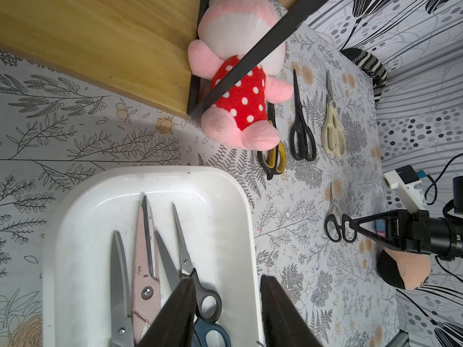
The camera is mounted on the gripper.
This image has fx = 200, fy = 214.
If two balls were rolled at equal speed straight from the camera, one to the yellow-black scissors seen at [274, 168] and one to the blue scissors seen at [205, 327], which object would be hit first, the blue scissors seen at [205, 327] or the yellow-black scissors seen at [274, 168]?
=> the blue scissors
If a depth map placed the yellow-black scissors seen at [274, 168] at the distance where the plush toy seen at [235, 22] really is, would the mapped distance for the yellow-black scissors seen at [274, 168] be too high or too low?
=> too low
